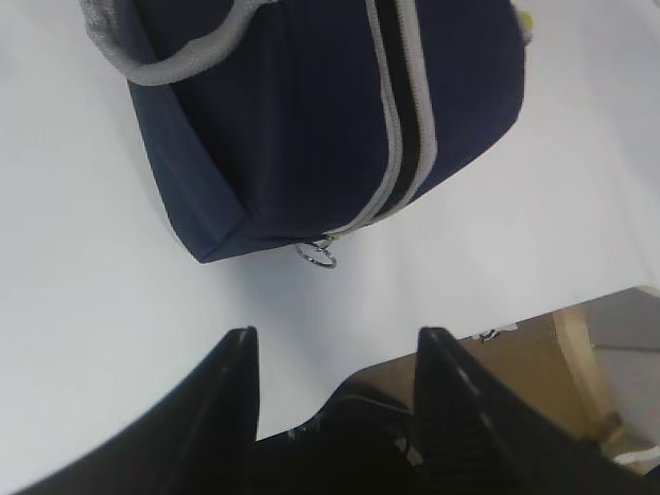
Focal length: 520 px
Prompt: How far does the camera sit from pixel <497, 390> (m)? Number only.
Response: 0.091

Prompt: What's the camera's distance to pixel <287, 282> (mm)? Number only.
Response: 392

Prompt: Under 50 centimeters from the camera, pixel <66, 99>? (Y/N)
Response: Y.

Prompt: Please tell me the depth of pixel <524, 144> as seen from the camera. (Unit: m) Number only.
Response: 0.484

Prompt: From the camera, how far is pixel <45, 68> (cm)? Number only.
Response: 35.6

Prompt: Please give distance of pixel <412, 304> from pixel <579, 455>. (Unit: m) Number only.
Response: 0.354

